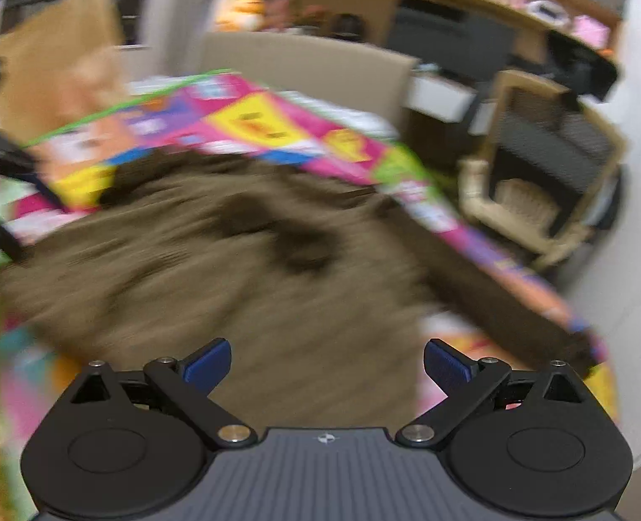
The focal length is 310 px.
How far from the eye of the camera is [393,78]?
1.157 meters

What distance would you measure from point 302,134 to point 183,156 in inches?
16.71

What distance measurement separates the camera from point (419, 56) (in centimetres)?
136.1

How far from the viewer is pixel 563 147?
2.253 feet

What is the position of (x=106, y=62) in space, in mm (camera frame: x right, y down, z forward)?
(-413, -384, 405)

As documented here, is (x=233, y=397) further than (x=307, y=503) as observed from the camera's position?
Yes

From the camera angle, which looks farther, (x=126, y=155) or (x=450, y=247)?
(x=126, y=155)

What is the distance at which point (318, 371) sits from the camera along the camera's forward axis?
0.204m

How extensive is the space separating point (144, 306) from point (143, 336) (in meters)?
0.024

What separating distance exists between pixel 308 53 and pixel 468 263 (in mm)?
1415

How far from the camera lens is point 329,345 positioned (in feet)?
0.719

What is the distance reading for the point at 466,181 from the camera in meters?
0.911

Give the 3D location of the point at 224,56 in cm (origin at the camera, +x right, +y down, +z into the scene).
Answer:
(-57.6, -121.4, 151.9)

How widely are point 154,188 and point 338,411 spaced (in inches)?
11.95

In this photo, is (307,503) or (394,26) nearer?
(307,503)

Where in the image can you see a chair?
(544, 186)

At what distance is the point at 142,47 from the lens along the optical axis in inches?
72.95

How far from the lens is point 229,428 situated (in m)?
0.058
